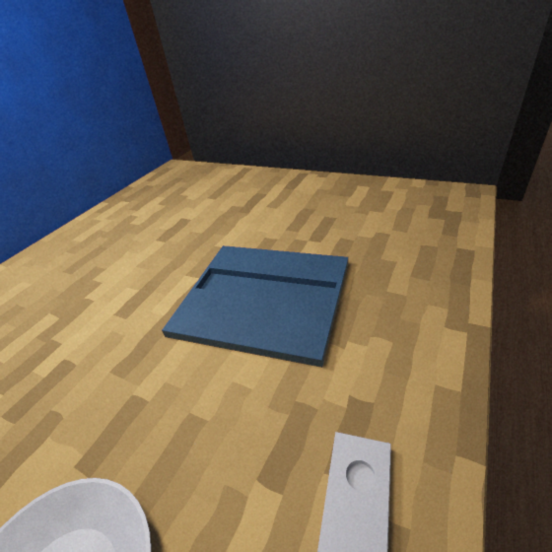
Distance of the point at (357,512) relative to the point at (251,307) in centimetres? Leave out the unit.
24.7
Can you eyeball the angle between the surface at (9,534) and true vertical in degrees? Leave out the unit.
54
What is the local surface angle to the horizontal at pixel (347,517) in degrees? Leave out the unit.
0
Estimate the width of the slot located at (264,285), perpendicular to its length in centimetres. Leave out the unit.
4.6
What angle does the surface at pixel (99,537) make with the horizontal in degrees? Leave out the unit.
2
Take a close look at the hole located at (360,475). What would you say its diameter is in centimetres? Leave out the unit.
2.4
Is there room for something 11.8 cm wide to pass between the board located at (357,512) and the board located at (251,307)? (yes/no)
No.
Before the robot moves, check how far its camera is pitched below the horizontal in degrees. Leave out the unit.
39
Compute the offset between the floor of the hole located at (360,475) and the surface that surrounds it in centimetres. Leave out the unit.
0.7
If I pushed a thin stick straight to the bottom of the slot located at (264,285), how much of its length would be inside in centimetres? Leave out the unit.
1.1
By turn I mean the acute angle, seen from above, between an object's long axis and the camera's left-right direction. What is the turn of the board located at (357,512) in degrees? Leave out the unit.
74
